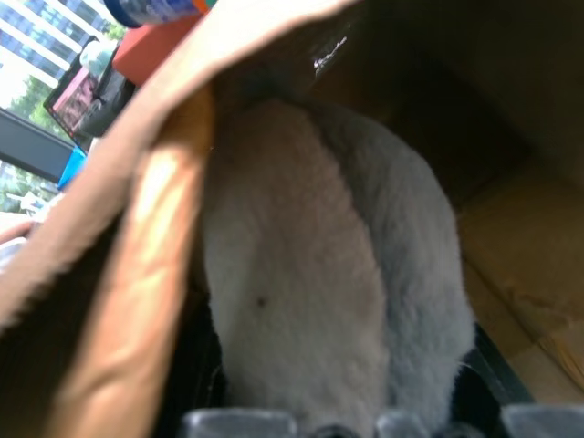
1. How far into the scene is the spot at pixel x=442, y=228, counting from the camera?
around 60 mm
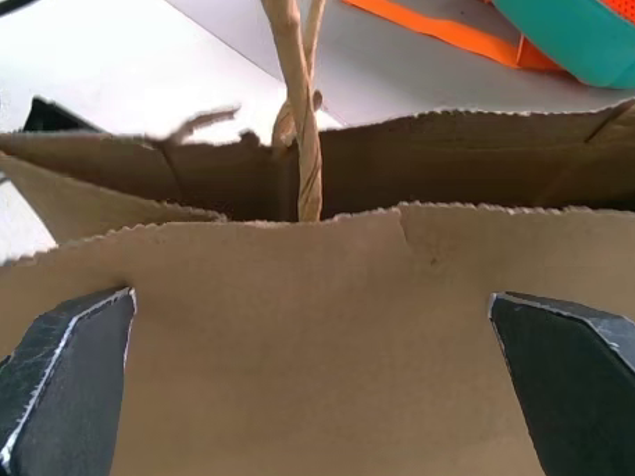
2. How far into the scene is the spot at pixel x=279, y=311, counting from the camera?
around 107 mm
